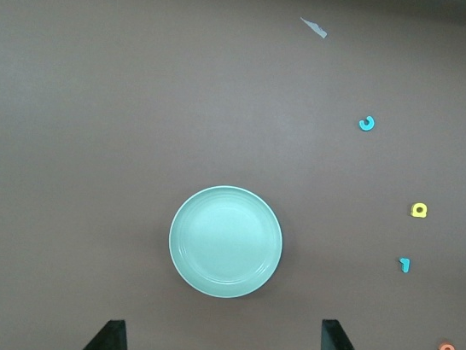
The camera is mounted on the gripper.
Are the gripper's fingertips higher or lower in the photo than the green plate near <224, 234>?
lower
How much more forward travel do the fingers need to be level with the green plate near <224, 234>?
43.0 centimeters
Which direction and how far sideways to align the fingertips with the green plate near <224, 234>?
left 2.8 centimeters
